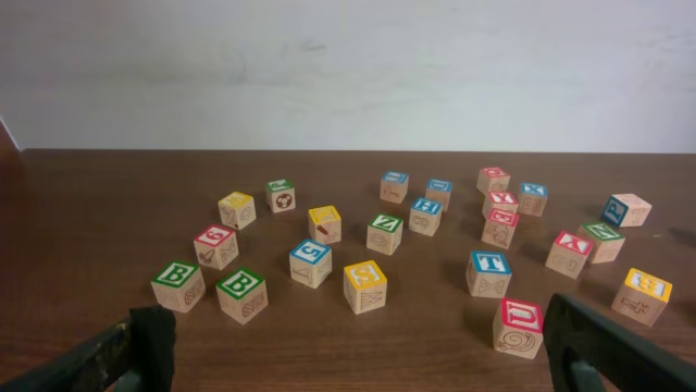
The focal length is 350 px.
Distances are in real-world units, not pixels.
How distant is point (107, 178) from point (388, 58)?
1.538 ft

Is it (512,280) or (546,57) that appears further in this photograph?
(546,57)

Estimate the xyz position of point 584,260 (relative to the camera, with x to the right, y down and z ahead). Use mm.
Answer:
(230, 62, 342)

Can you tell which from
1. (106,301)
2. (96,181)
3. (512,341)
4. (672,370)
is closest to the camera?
(672,370)

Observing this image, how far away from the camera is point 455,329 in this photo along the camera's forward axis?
0.981ft

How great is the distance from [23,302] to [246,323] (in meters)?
0.21

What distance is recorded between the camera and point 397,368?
267 millimetres

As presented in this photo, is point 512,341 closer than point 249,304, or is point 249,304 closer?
point 512,341

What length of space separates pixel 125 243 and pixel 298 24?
0.38 meters

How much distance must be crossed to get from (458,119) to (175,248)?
47.6 centimetres

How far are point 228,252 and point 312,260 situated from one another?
98mm

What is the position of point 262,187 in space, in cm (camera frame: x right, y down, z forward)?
(-12.5, -1.4, 50.9)

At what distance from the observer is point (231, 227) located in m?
0.42

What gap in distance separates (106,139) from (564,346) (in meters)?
0.73

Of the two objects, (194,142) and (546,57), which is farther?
(194,142)

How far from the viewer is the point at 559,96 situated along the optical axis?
587 mm

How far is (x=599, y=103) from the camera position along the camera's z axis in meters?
0.59

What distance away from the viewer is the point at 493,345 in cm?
28.6

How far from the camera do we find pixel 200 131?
2.002 feet

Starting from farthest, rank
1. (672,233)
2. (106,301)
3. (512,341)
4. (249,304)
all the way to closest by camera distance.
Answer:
1. (672,233)
2. (106,301)
3. (249,304)
4. (512,341)

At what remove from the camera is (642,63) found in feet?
1.84

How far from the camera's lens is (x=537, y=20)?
1.737 feet

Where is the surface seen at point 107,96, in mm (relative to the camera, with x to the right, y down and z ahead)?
(-401, -167, 579)
